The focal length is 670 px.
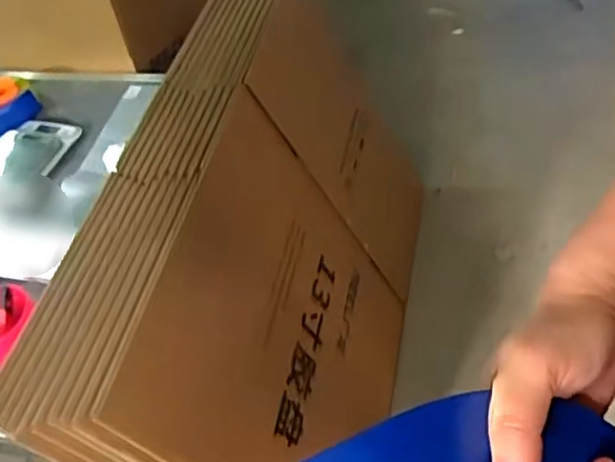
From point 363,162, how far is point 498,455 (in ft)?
4.661

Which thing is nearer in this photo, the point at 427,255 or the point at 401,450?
the point at 401,450

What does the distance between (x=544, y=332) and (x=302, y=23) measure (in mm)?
1309

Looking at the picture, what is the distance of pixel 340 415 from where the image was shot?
1230 mm

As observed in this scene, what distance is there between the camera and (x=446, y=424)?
0.283 m

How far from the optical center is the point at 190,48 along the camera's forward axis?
108.3 cm

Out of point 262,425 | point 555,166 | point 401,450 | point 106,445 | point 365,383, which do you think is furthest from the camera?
point 555,166

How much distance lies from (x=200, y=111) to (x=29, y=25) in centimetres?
66.9

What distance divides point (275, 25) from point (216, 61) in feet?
1.346

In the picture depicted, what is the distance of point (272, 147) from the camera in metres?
1.108

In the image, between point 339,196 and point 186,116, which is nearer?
point 186,116

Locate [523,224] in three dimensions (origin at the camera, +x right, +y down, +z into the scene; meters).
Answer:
(0.535, -0.015, 1.614)

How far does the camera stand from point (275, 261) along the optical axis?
43.06 inches

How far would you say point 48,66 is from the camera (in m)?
1.554

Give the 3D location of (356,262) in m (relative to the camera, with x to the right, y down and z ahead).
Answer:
(0.099, 0.059, 1.308)

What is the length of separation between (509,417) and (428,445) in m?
0.036

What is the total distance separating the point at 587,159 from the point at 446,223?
383 mm

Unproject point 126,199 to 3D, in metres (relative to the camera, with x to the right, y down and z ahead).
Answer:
(-0.242, -0.046, 0.960)

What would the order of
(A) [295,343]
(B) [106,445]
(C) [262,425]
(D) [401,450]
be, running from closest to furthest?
(D) [401,450] < (B) [106,445] < (C) [262,425] < (A) [295,343]

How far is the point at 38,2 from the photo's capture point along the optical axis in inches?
57.35

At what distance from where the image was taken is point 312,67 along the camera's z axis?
5.068 feet

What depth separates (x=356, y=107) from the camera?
5.340 ft

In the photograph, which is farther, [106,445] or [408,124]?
[408,124]
